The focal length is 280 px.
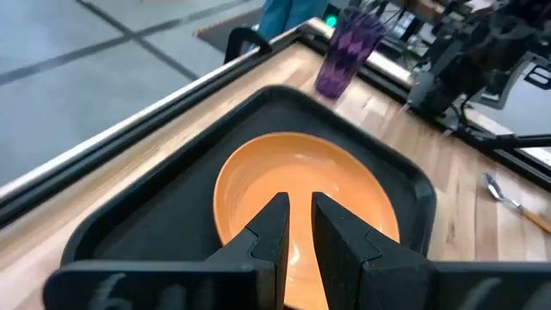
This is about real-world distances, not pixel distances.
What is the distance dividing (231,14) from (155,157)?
8.380 ft

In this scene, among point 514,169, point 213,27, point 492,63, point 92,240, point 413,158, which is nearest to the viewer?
point 92,240

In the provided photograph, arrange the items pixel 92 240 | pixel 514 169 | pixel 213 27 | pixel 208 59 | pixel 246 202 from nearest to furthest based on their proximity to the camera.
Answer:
pixel 92 240 → pixel 246 202 → pixel 514 169 → pixel 208 59 → pixel 213 27

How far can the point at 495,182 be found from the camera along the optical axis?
0.572 metres

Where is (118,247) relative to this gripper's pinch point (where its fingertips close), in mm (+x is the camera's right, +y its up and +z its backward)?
(-178, -76, -183)

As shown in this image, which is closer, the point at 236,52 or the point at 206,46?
the point at 236,52

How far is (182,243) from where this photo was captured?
315mm

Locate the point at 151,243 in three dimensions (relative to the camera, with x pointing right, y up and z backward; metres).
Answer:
(-0.138, -0.094, -0.305)

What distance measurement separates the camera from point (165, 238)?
1.027 ft

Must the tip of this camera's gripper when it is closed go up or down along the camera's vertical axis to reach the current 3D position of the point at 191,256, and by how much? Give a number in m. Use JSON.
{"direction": "down", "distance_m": 0.091}

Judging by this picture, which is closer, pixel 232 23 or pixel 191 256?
pixel 191 256

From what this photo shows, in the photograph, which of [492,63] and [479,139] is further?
[479,139]

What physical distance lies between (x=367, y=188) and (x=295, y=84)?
27.7 centimetres

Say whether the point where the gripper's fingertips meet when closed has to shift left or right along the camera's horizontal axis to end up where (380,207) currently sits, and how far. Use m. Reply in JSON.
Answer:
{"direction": "right", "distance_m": 0.136}

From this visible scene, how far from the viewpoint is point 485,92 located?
5.903 feet

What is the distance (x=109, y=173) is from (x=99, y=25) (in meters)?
2.078

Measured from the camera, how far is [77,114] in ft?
4.560

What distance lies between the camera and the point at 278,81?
574 millimetres

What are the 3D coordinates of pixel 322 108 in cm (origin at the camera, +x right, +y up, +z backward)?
(8.5, 9.3, -52.5)

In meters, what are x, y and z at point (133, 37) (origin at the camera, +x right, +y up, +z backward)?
(-0.998, 0.835, -1.923)

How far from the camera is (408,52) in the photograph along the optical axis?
2556 mm

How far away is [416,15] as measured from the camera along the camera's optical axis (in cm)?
145.2

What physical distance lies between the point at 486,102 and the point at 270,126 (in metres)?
1.938

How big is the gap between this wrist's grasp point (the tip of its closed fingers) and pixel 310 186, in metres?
0.310

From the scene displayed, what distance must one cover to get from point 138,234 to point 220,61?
1.905 metres

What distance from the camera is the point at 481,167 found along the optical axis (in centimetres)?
59.6

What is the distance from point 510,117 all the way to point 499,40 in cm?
314.2
